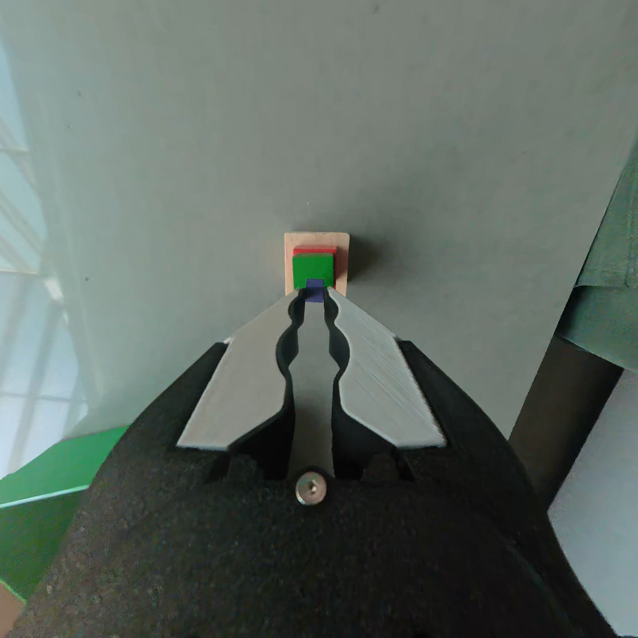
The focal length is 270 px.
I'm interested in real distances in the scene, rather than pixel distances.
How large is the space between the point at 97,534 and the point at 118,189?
28.9 cm

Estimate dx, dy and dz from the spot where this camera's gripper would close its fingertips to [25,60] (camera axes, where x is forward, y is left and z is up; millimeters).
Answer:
(61, 234, 192)

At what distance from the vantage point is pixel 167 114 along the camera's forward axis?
225 mm

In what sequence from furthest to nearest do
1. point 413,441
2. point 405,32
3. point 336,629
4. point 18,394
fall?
1. point 18,394
2. point 405,32
3. point 413,441
4. point 336,629

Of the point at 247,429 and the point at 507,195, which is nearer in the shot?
the point at 247,429

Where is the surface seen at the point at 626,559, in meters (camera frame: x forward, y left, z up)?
(1.224, -1.404, -1.099)

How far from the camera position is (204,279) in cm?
27.2

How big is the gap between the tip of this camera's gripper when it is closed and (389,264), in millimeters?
137

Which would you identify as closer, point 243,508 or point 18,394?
point 243,508

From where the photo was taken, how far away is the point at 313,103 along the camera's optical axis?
22.1 centimetres

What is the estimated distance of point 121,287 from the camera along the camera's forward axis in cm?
27.6

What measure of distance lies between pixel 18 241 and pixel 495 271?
468 millimetres

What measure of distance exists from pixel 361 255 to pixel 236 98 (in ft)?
0.549

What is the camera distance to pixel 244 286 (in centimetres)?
27.4

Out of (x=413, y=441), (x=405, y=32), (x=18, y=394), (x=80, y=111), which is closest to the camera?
(x=413, y=441)

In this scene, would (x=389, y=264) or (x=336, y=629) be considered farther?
(x=389, y=264)

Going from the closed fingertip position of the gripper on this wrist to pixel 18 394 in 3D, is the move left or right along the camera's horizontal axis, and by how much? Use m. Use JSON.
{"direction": "left", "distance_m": 0.362}

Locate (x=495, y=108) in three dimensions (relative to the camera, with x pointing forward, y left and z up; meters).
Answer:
(0.219, -0.145, 0.173)

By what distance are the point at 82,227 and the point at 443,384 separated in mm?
335

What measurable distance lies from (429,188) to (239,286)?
202mm

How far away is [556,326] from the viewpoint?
281 millimetres

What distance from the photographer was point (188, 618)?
0.038m

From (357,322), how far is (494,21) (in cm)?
27.0

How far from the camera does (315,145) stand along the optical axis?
0.231 metres

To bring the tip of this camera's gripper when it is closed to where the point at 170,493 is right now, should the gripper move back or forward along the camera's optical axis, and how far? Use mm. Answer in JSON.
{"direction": "back", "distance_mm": 98}

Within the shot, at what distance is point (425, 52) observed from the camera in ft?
0.682

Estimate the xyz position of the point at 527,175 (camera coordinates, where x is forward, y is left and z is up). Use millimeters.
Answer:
(235, -183, 126)
